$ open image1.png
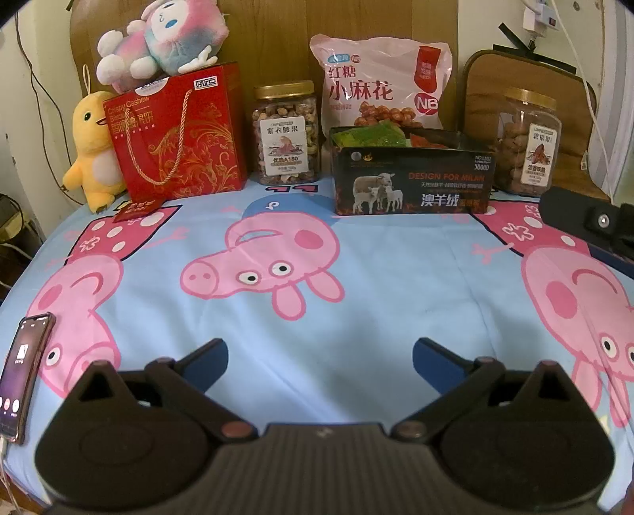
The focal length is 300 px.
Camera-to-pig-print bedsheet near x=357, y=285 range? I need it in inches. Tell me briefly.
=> 9.9 in or so.
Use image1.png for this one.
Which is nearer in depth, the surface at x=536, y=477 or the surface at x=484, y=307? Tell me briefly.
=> Should be the surface at x=536, y=477.
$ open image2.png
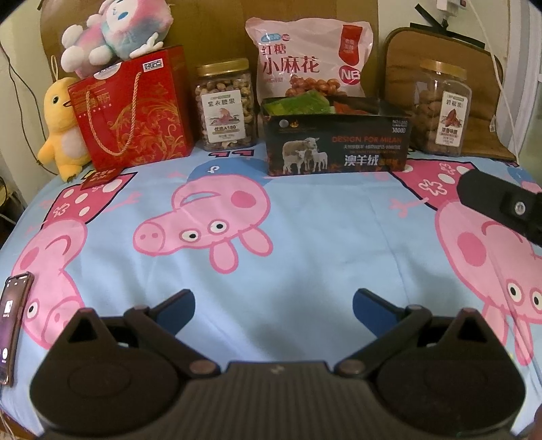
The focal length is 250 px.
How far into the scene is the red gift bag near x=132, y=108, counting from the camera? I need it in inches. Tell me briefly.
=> 11.9 in, roughly.
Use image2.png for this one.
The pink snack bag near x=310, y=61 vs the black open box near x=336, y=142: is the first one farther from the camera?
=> Yes
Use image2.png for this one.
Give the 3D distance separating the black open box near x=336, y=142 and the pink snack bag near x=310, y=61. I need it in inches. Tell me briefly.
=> About 7.3 in, straight-line.
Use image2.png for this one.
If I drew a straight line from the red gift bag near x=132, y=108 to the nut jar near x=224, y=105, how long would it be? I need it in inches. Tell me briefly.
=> Looks like 5.7 in.
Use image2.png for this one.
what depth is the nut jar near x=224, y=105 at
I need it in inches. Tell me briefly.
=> Somewhere near 13.9 in.
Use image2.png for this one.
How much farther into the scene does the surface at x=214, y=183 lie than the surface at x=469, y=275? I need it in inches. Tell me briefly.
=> Looks like 5.1 in.
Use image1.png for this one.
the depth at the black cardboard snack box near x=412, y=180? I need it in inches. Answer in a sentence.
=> The camera is 12.3 in from the black cardboard snack box near x=412, y=180.
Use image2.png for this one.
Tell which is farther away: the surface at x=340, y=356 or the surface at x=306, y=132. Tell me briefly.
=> I'd go with the surface at x=306, y=132.
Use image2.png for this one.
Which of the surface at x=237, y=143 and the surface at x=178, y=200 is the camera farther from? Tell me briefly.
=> The surface at x=237, y=143 is more distant.
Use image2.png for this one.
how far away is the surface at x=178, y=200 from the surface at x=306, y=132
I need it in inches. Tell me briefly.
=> About 7.1 in apart.
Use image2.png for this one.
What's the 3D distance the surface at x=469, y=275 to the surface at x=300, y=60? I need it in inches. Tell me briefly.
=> Estimated: 15.6 in.
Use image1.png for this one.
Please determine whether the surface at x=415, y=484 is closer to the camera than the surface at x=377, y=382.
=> Yes
